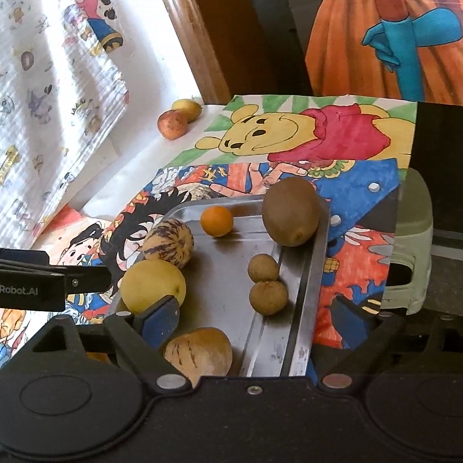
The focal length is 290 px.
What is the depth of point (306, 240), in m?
0.25
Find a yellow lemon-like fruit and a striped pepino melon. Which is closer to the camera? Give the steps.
Yellow lemon-like fruit: pixel (153, 285), depth ≈ 22.3 cm
Striped pepino melon: pixel (169, 244), depth ≈ 26.1 cm
Depths: 22.3 < 26.1
Closer: yellow lemon-like fruit
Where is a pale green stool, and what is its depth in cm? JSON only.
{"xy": [413, 255], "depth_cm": 61.1}
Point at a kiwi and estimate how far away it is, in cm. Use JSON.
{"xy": [292, 211], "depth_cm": 23.4}
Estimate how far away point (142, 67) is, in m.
0.52
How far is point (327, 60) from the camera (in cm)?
61.6
